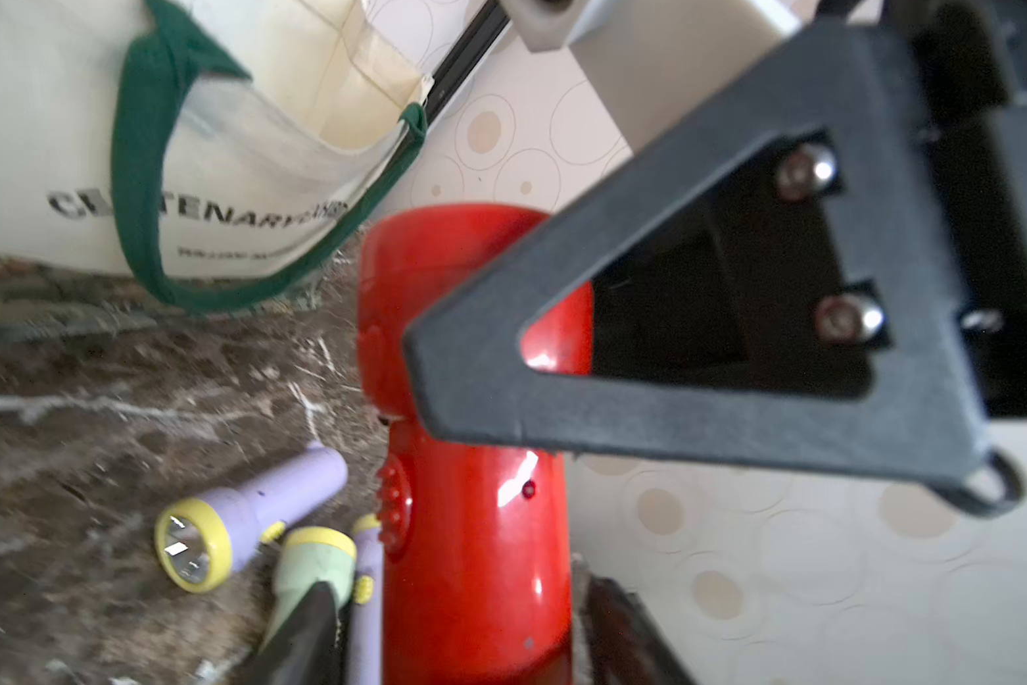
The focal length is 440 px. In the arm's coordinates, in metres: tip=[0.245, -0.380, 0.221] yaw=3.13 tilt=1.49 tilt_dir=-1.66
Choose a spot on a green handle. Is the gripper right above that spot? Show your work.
Green handle: at (173, 54)
Spot straight below the gripper: (459, 605)
Gap right in the image ≈ -0.130 m
Gap up in the image ≈ 0.115 m
Image right, in the arm's axes = (cos(yaw), sin(yaw)) = (cos(3.13), sin(3.13)) = (-1.000, 0.012)
Image up, in the arm's axes = (-sin(yaw), cos(yaw)) = (-0.012, -1.000)
Move = gap right × image right + gap up × image up = -0.130 × (-1.000, 0.012) + 0.115 × (-0.012, -1.000) = (0.129, -0.117) m
Target = tip + move = (0.245, -0.380) + (0.129, -0.117) = (0.374, -0.497) m
Distance to move = √(0.129² + (-0.117)²) = 0.174 m
Lined up (within 0.02 m)? 0.174 ≥ 0.02, so no
